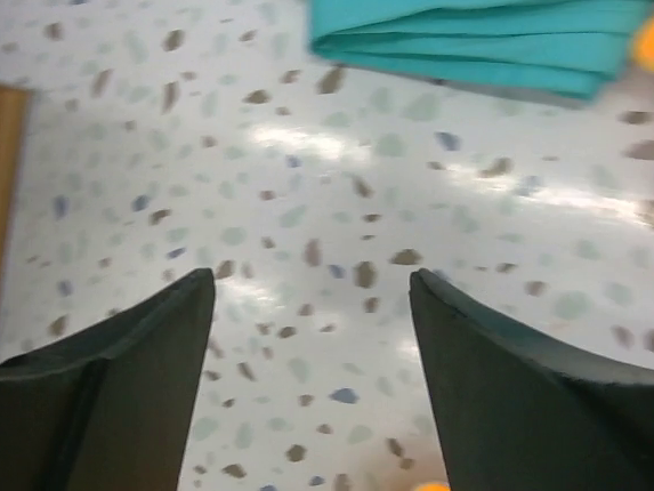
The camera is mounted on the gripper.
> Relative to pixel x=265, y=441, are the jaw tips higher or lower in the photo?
higher
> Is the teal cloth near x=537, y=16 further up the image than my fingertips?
yes
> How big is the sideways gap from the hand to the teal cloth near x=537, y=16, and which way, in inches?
right 4.8 inches
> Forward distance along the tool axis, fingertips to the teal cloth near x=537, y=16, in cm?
15.9 centimeters
